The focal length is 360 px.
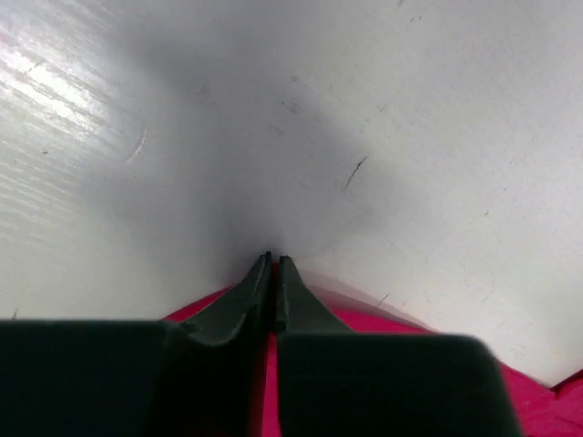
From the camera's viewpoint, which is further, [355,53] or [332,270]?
[332,270]

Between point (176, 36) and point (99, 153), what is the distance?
0.136 ft

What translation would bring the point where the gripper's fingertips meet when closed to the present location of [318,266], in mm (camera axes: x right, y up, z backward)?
(19, -3, -12)

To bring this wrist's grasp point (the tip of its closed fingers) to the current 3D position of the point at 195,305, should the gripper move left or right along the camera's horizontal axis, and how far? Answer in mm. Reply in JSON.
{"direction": "left", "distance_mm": 35}

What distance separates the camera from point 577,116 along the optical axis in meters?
0.150

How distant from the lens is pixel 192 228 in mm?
132

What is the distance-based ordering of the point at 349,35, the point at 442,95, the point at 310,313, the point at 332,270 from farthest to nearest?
1. the point at 332,270
2. the point at 442,95
3. the point at 349,35
4. the point at 310,313

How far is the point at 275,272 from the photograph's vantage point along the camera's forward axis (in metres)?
0.136

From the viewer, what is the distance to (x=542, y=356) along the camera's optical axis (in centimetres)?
29.9

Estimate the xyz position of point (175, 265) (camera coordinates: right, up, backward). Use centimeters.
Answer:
(-4.5, -1.7, -13.9)

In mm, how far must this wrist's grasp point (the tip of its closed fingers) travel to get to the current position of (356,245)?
38

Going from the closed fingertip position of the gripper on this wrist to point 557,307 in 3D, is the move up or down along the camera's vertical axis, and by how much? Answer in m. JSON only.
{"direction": "down", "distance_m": 0.044}

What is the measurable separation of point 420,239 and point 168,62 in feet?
0.430

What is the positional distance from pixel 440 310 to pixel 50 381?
0.217 metres

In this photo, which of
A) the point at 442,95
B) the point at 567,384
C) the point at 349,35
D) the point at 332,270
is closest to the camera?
the point at 349,35

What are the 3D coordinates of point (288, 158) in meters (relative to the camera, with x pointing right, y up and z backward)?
(-0.001, 0.022, -0.125)

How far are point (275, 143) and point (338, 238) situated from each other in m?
0.054

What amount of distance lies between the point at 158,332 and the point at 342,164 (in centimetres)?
10.9

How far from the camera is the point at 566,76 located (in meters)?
0.137

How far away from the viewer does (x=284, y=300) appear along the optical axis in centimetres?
9.4

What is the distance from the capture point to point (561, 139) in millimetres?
156

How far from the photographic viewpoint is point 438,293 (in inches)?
7.92

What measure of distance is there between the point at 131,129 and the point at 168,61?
23 mm

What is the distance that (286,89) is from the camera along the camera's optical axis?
11.1cm

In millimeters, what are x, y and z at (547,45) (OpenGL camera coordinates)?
(92, 63, -127)

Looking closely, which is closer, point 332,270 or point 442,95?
point 442,95
